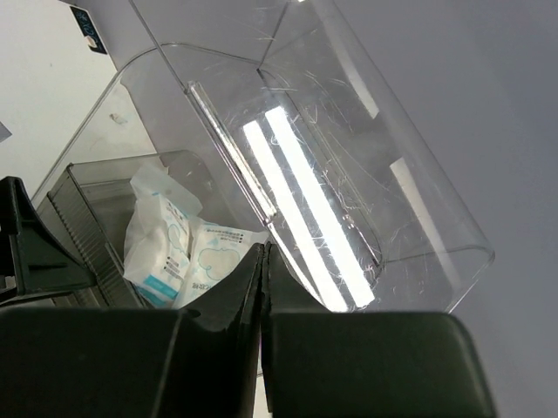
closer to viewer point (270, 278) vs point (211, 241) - point (270, 278)
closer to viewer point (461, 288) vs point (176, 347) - point (176, 347)
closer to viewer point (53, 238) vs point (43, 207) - point (53, 238)
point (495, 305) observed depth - 0.399 metres
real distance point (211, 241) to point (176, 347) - 0.369 metres
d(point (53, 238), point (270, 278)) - 0.280 metres
